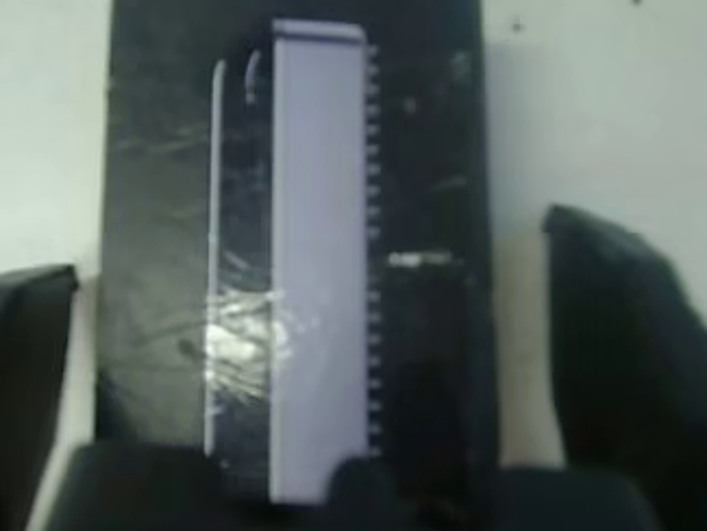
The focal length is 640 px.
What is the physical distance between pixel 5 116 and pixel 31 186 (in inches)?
0.69

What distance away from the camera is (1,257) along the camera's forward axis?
0.133 metres

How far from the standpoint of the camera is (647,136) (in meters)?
0.129

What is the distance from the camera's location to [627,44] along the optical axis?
0.436ft

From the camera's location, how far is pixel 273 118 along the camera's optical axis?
0.108m

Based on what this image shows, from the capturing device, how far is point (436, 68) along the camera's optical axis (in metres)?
0.108

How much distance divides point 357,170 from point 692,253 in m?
0.066

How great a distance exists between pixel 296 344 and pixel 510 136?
6.3 cm

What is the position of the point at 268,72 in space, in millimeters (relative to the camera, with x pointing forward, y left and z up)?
(110, 14, 32)

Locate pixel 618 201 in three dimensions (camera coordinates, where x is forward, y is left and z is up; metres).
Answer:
(0.128, -0.050, 0.012)

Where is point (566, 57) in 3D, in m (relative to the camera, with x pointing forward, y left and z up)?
(0.134, -0.041, 0.040)

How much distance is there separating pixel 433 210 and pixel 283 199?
0.024m

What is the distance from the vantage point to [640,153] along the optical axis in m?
0.129

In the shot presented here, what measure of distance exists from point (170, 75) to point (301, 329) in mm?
50

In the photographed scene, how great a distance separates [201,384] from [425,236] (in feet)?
0.138

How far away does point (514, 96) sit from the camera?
0.436ft

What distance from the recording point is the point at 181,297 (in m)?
0.103

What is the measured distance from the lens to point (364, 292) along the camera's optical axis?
0.330 ft
